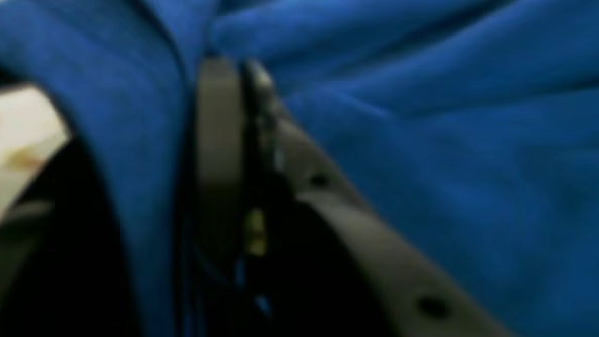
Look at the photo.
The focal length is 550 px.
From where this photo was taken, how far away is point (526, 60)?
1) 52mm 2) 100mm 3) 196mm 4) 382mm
3
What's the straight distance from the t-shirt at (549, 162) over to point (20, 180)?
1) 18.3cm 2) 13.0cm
1
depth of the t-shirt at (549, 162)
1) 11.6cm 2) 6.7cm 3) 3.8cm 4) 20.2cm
4
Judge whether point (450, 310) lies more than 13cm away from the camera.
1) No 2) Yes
1
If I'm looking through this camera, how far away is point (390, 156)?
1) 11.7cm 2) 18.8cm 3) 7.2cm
2
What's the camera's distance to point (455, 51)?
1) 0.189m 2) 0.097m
1
